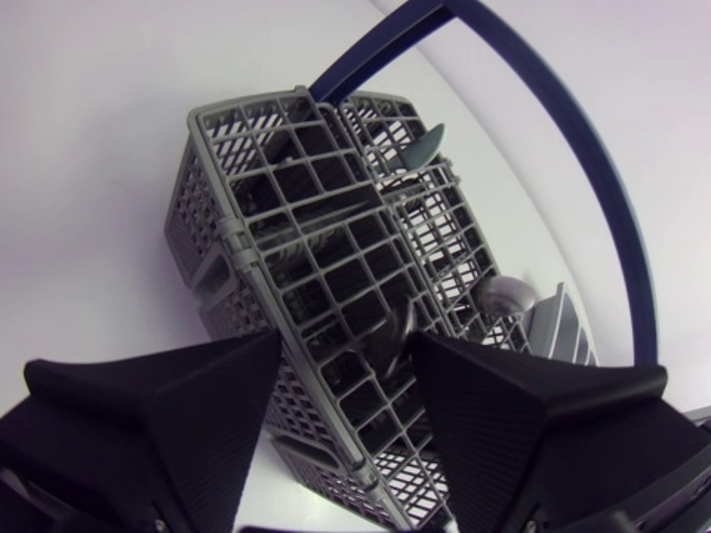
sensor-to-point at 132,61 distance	20.8 centimetres
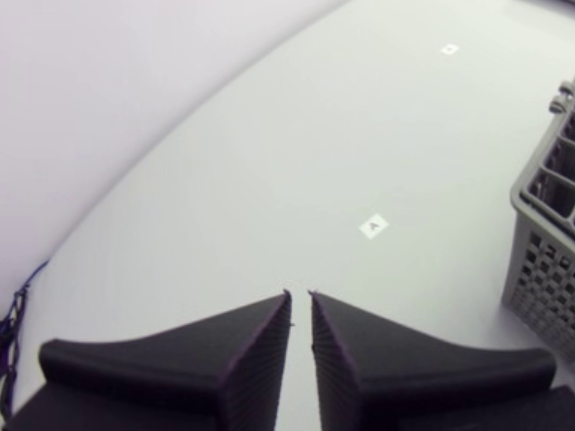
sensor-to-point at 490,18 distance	31.3 centimetres
